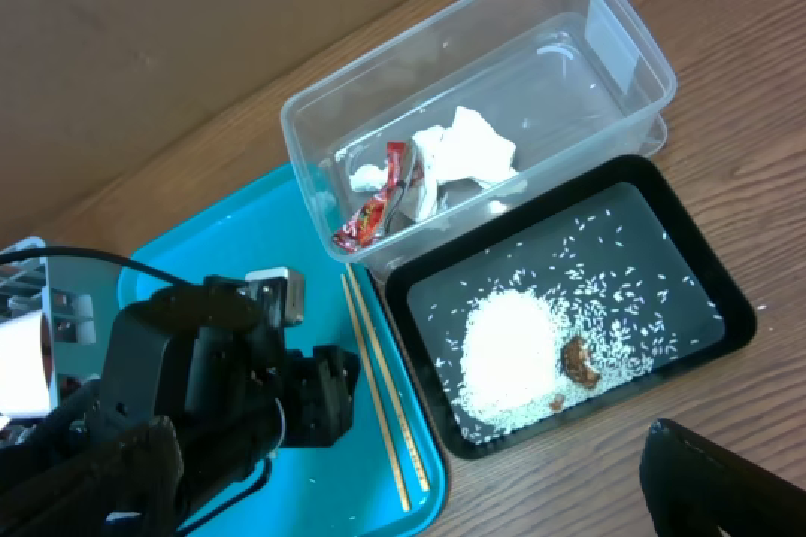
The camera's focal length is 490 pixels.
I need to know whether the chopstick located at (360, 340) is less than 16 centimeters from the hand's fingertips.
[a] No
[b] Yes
a

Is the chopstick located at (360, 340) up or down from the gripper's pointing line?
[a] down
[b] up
a

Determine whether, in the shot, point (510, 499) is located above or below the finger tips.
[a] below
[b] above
a

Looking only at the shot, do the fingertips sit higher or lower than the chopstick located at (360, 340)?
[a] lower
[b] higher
a

